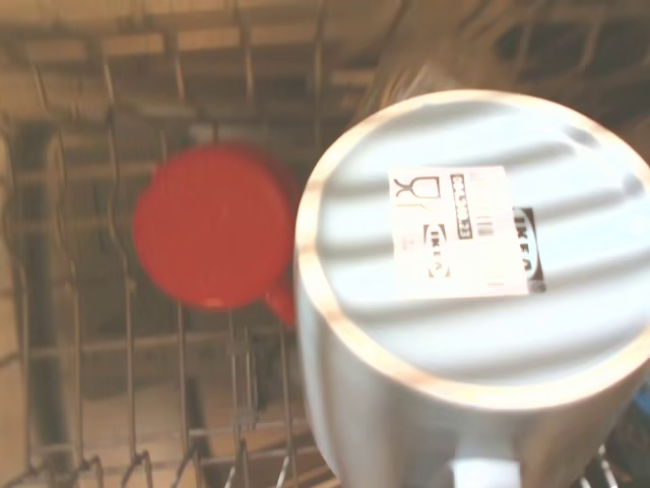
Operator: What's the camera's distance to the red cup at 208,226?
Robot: Its depth is about 31.2 cm.
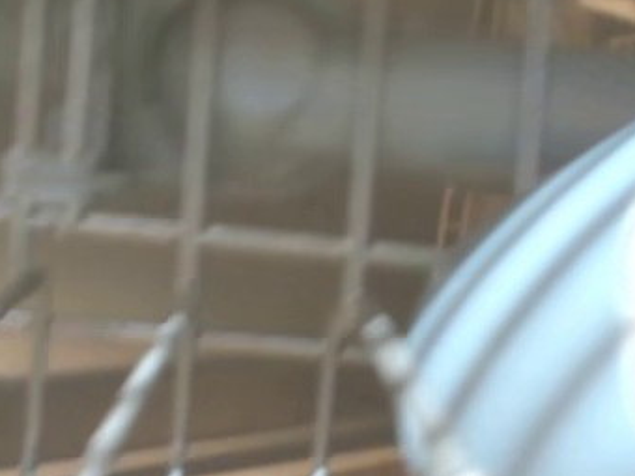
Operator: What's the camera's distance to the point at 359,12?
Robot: Its depth is about 22.6 cm.
